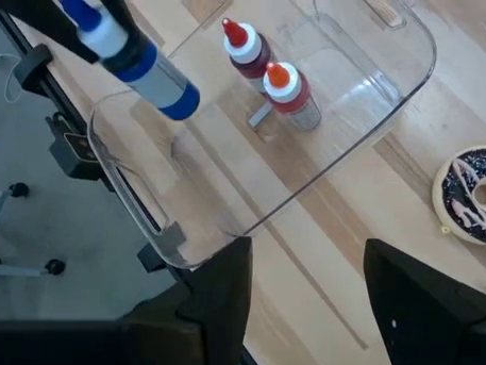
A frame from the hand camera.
Reading this image like a line of English text, which would you reach first, the blue-capped bottle at (133, 60) or the nozzle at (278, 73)?
Answer:
the blue-capped bottle
Should I tell a person facing the camera to turn to their left from the blue-capped bottle at (133, 60) to find the white cap at (245, 53)?
Answer:
yes
